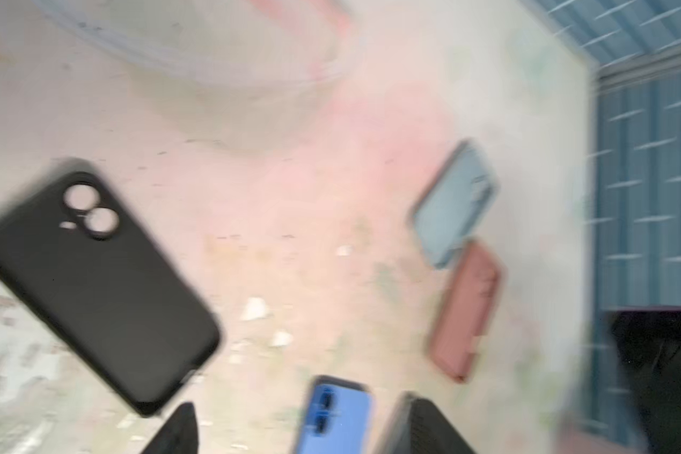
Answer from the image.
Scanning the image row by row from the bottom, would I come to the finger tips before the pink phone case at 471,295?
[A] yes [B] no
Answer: A
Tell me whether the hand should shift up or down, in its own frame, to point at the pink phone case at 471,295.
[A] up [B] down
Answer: B
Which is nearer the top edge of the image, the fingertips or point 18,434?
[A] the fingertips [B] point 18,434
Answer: A
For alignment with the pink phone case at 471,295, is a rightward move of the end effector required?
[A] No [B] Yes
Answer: B
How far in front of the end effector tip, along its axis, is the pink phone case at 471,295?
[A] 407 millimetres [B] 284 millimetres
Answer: B
